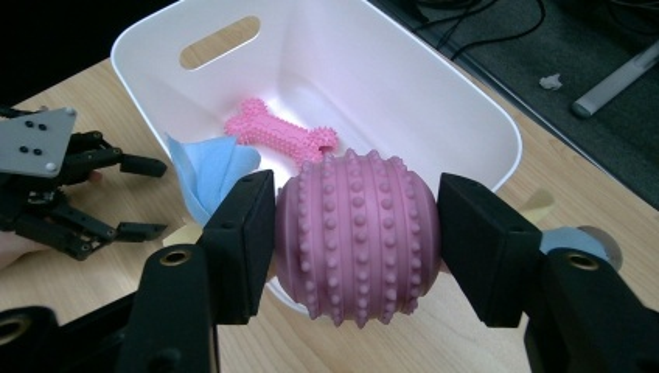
A laser rangefinder at the camera fires one pulse that strikes both the pink nubby bone toy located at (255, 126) and the pink spiky rubber ball. Does the reflection off the pink nubby bone toy come back earlier?
no
Tallying items from right to left across the image, does the pink nubby bone toy get tallied before the pink spiky rubber ball?
no
If the pink spiky rubber ball and the pink nubby bone toy swapped places, would the pink spiky rubber ball look smaller to the camera afterward?
yes
Suppose the pink nubby bone toy was accidentally set down in the pink spiky rubber ball's spot. To return it, should it go left or right in this view?
left
